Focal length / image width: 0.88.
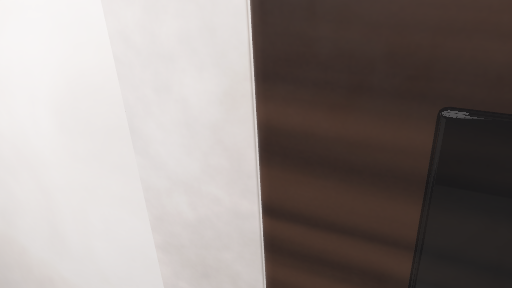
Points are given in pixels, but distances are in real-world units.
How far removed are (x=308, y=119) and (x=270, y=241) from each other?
0.12 meters

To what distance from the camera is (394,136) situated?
280mm

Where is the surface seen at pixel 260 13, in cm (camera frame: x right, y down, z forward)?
(0.3, -8.0, 27.6)

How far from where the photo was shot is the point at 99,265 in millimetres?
982

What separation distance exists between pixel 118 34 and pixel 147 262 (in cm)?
46.9

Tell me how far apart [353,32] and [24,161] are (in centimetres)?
83.1

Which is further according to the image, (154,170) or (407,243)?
(154,170)

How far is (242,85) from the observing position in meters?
0.61

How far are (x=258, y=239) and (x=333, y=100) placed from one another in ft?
1.62

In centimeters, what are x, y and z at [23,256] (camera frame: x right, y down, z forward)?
(-56.7, 27.5, 110.4)

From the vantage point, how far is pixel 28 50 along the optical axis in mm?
741

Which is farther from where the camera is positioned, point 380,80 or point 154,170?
point 154,170

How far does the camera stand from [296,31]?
0.27m

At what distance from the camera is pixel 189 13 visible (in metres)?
0.59

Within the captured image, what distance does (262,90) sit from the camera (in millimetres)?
303

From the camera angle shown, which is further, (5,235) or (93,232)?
(5,235)

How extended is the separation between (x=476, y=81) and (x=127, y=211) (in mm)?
719

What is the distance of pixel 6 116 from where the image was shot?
0.85m

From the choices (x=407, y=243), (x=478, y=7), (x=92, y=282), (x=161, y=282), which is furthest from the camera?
(x=92, y=282)

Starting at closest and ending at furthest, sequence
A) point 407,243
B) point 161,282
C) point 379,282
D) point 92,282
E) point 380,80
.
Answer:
1. point 380,80
2. point 407,243
3. point 379,282
4. point 161,282
5. point 92,282

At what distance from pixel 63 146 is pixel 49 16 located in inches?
9.72

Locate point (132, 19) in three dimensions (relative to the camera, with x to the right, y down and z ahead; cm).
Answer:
(-17.1, -17.2, 62.7)

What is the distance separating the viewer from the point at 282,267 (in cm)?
38.0
